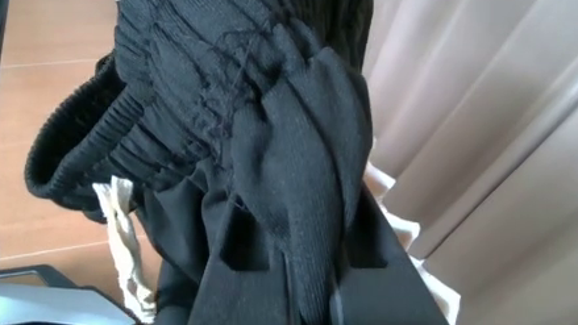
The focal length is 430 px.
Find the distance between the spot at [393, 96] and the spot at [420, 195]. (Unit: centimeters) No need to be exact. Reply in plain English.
I get 36cm.
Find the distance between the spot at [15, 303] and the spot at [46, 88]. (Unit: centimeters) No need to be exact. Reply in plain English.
I get 87cm.
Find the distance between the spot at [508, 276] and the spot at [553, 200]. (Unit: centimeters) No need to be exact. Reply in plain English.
I get 27cm.
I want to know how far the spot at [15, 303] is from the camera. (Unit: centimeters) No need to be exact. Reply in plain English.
The depth is 82cm.
